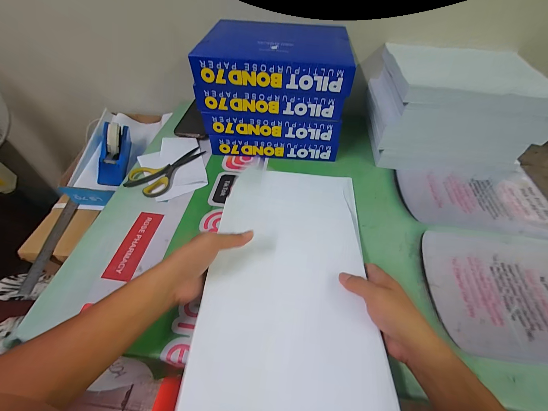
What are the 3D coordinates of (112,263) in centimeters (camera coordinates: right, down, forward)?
(-24.7, 8.9, 37.0)

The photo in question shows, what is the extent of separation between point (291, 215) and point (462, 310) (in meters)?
0.284

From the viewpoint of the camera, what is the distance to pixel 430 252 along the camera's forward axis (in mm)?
408

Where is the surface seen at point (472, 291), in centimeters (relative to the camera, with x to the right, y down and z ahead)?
(30.3, 13.2, 36.9)

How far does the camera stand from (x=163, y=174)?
489 millimetres

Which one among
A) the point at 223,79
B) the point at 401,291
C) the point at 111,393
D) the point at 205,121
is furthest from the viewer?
the point at 111,393

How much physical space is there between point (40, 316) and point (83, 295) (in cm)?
4.9

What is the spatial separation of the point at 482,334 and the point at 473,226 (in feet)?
0.652

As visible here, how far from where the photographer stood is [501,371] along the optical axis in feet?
1.015

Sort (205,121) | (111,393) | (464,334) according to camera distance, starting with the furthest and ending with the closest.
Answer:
(111,393) → (205,121) → (464,334)

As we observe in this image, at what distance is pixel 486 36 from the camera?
543mm

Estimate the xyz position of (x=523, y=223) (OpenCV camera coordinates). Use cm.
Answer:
(46.7, 3.3, 45.2)

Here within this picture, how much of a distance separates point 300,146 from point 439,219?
0.303 metres

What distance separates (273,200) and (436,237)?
0.298m

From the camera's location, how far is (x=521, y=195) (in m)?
0.511

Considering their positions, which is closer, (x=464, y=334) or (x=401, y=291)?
(x=401, y=291)

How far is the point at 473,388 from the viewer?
0.226 m

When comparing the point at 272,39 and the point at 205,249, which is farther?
the point at 272,39

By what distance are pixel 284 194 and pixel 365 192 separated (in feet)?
0.584

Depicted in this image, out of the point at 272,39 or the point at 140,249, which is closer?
the point at 140,249

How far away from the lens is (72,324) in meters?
0.235

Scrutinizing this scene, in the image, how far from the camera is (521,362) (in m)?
0.314

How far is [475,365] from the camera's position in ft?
1.025
